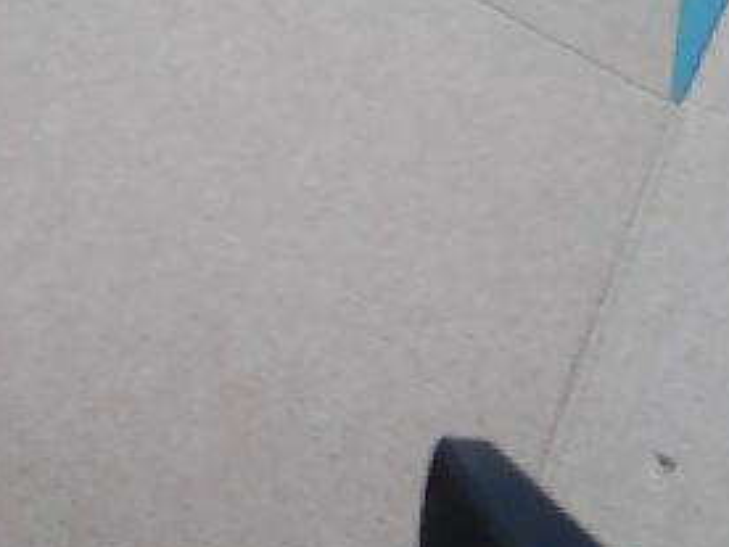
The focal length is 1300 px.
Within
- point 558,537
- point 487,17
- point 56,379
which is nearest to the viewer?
point 558,537

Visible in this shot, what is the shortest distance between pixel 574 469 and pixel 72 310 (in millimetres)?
127

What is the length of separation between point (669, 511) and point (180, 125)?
0.150 meters

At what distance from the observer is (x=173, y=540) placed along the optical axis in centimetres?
29.9

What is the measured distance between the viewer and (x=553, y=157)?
35.1 cm

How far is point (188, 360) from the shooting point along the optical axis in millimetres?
309

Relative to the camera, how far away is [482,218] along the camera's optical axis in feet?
1.122

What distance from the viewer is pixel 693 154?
359mm

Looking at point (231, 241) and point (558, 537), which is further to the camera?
point (231, 241)

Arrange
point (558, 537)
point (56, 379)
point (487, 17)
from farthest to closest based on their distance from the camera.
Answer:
point (487, 17) > point (56, 379) > point (558, 537)

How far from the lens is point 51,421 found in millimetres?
294

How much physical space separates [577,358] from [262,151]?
0.093m

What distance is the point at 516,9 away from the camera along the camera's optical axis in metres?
0.362

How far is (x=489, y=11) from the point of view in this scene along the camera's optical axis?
360 mm

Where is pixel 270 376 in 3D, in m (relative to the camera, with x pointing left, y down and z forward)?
(0.022, 0.025, 0.315)

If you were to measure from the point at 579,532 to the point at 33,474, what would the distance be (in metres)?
0.208

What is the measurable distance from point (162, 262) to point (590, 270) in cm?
11.0

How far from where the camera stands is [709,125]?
362 millimetres

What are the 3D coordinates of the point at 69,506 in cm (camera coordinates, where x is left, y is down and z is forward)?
(6.6, 5.3, 29.3)

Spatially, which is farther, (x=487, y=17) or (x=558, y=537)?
(x=487, y=17)

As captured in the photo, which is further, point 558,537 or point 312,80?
point 312,80

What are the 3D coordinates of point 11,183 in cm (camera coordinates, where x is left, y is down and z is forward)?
(8.4, -2.1, 30.3)

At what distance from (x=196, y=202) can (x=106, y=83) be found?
38 millimetres
